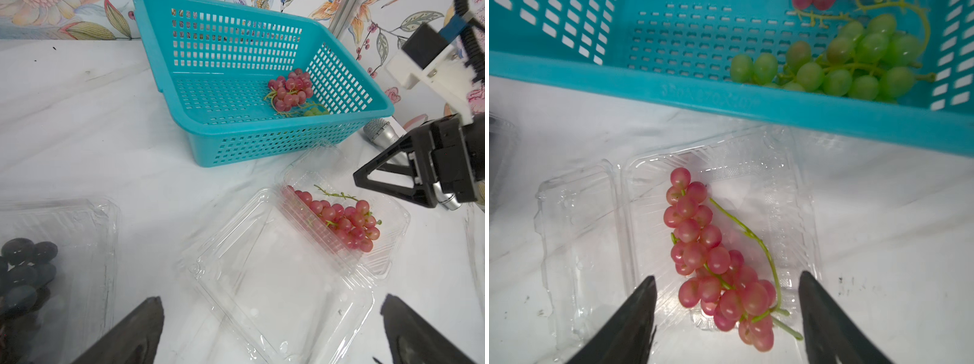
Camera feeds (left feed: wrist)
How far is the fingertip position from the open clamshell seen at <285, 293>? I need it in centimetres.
18.3
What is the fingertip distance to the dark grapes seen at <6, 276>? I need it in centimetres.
20.7
